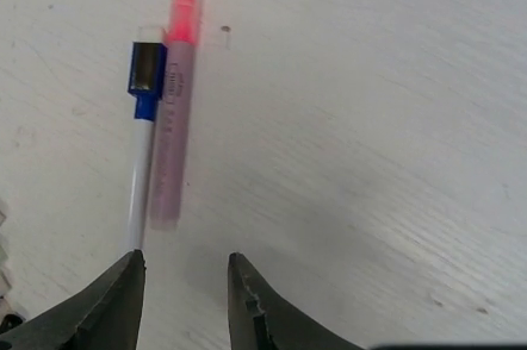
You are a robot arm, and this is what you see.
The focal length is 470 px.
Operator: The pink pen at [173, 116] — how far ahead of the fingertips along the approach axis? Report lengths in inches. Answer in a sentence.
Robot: The fingertips would draw level with the pink pen at [173, 116] after a forward move of 2.9in.
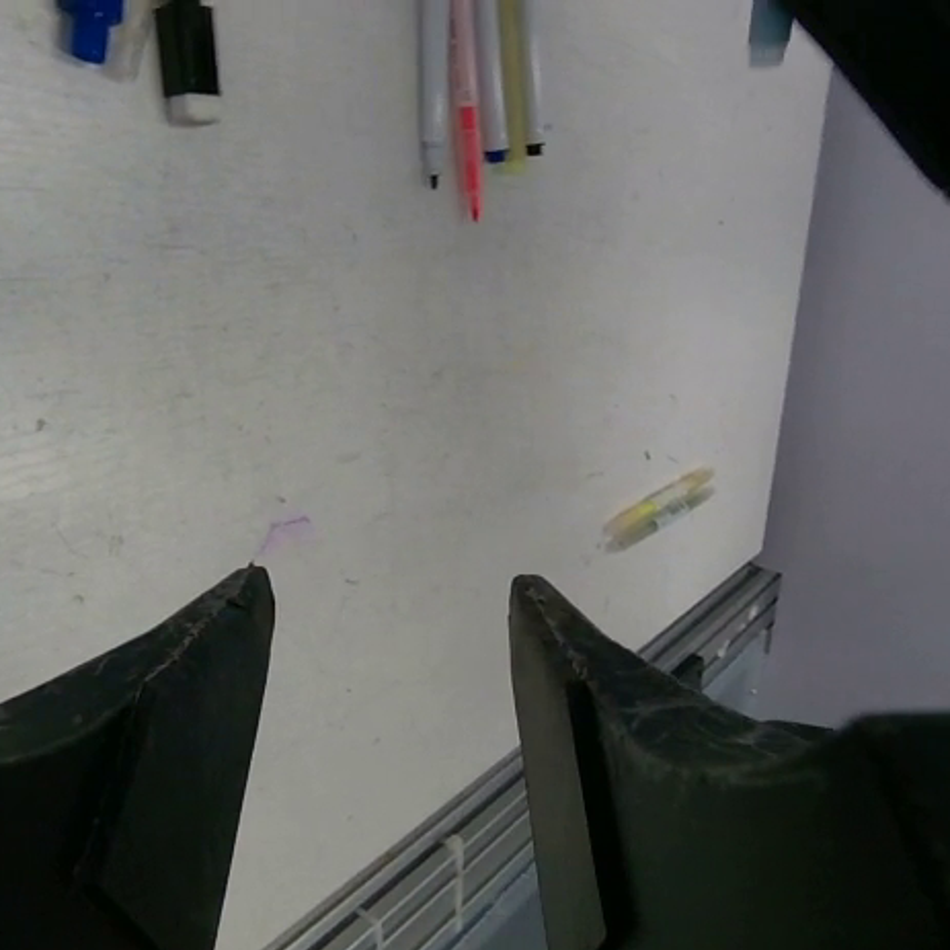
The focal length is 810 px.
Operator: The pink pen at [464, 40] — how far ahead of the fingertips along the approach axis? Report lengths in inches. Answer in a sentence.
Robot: The fingertips would draw level with the pink pen at [464, 40] after a forward move of 9.8in.
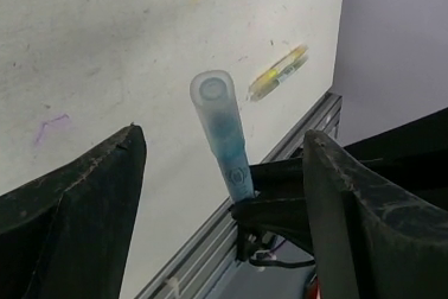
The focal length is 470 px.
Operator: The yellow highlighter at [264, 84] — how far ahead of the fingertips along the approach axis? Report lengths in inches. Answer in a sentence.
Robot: The fingertips would draw level with the yellow highlighter at [264, 84] after a forward move of 10.0in.
